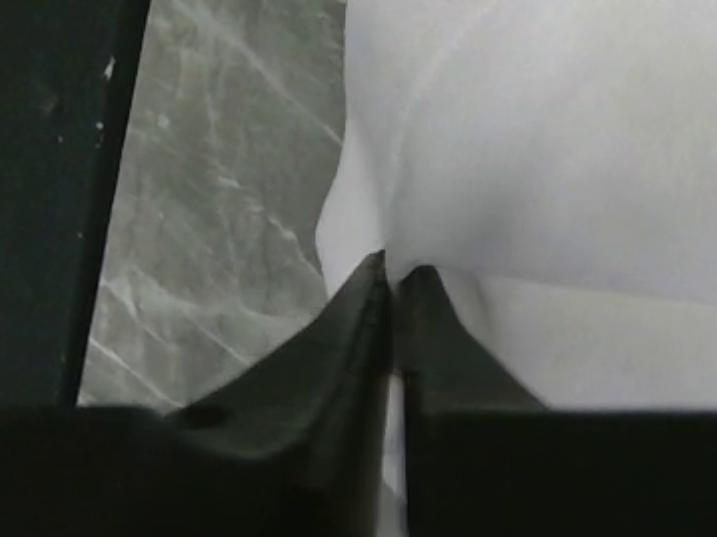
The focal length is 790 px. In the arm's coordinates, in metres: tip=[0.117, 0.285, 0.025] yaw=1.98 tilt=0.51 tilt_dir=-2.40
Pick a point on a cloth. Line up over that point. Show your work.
Cloth: pixel (696, 74)
Spot straight below the gripper: (408, 248)
Offset right in the picture: about 0.051 m
Offset up in the picture: about 0.038 m
Picture right, in the arm's axes = (cos(yaw), sin(yaw)) = (cos(1.98), sin(1.98)) = (-0.398, 0.917)
Picture up, in the arm's axes = (-sin(yaw), cos(yaw)) = (-0.917, -0.398)
Move = offset right * picture right + offset up * picture up = 0.051 * (-0.398, 0.917) + 0.038 * (-0.917, -0.398) = (-0.055, 0.032) m
Target = tip + move = (0.117, 0.285) + (-0.055, 0.032) = (0.062, 0.317) m
Distance to move = sqrt((-0.055)^2 + 0.032^2) = 0.064 m
Already lined up (within 0.02 m)? 0.064 >= 0.02, so no
